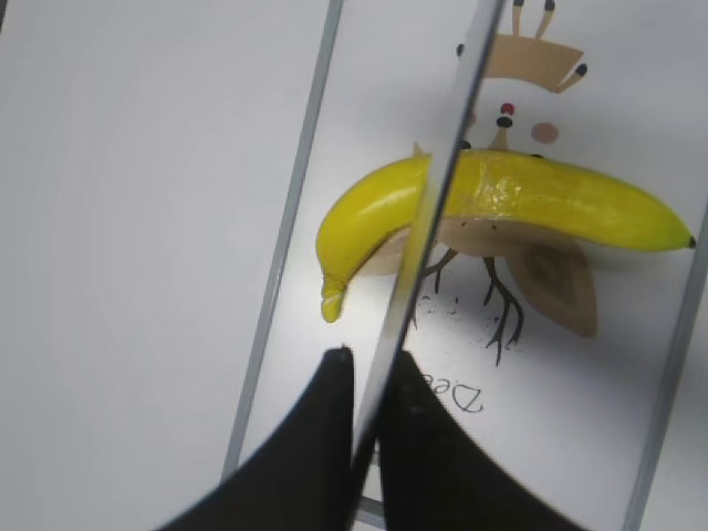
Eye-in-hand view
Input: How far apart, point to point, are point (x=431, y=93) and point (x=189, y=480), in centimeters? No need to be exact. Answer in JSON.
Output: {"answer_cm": 27}
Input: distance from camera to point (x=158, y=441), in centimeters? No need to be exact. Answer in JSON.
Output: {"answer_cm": 34}
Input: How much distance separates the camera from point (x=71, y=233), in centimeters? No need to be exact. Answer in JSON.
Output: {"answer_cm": 34}
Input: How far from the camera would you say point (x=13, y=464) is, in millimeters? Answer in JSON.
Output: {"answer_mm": 360}
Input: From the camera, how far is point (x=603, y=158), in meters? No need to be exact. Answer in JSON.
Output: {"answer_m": 0.28}
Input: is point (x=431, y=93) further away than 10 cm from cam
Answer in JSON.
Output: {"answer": true}
